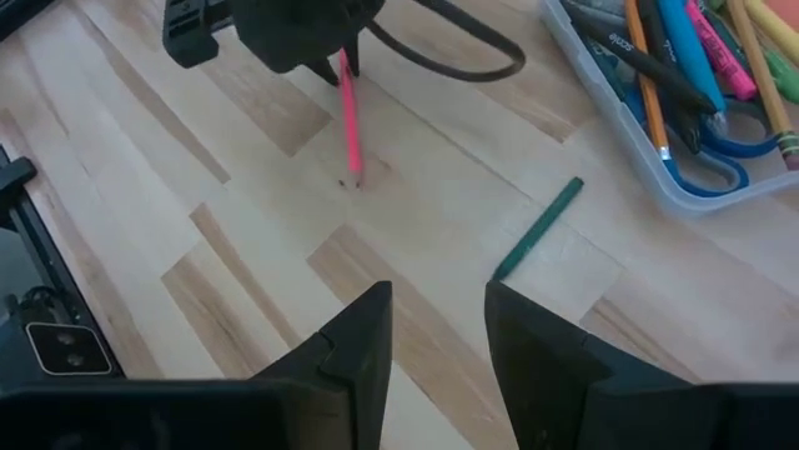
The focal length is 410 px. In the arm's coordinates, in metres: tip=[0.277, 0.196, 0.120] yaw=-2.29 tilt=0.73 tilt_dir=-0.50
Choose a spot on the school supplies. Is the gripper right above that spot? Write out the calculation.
School supplies: pixel (682, 63)
Spot straight below the gripper: (464, 338)
Error right in the image ≈ 0.144 m
Error up in the image ≈ 0.162 m
Image right, in the arm's axes = (cos(yaw), sin(yaw)) = (cos(-2.29), sin(-2.29)) = (-0.659, -0.752)
Image up, in the arm's axes = (-sin(yaw), cos(yaw)) = (0.752, -0.659)
Move = error right · image right + error up · image up = 0.144 · (-0.659, -0.752) + 0.162 · (0.752, -0.659) = (0.027, -0.215) m
Target = tip + move = (0.277, 0.196) + (0.027, -0.215) = (0.304, -0.019) m
Distance to move = √(0.027² + (-0.215)²) = 0.217 m
Lined up (within 0.02 m)? 0.217 ≥ 0.02, so no
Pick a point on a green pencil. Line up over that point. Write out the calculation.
Green pencil: pixel (537, 228)
Spot straight below the gripper: (464, 338)
Error right in the image ≈ 0.048 m
Error up in the image ≈ 0.066 m
Image right, in the arm's axes = (cos(yaw), sin(yaw)) = (cos(-2.29), sin(-2.29)) = (-0.659, -0.752)
Image up, in the arm's axes = (-sin(yaw), cos(yaw)) = (0.752, -0.659)
Move = error right · image right + error up · image up = 0.048 · (-0.659, -0.752) + 0.066 · (0.752, -0.659) = (0.018, -0.080) m
Target = tip + move = (0.277, 0.196) + (0.018, -0.080) = (0.295, 0.116) m
Distance to move = √(0.018² + (-0.080)²) = 0.082 m
Already lined up (within 0.02 m)? 0.082 ≥ 0.02, so no
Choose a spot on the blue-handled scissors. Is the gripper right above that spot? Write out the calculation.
Blue-handled scissors: pixel (732, 131)
Spot straight below the gripper: (464, 338)
Error right in the image ≈ 0.169 m
Error up in the image ≈ 0.118 m
Image right, in the arm's axes = (cos(yaw), sin(yaw)) = (cos(-2.29), sin(-2.29)) = (-0.659, -0.752)
Image up, in the arm's axes = (-sin(yaw), cos(yaw)) = (0.752, -0.659)
Move = error right · image right + error up · image up = 0.169 · (-0.659, -0.752) + 0.118 · (0.752, -0.659) = (-0.023, -0.205) m
Target = tip + move = (0.277, 0.196) + (-0.023, -0.205) = (0.254, -0.009) m
Distance to move = √((-0.023)² + (-0.205)²) = 0.206 m
Lined up (within 0.02 m)? 0.206 ≥ 0.02, so no
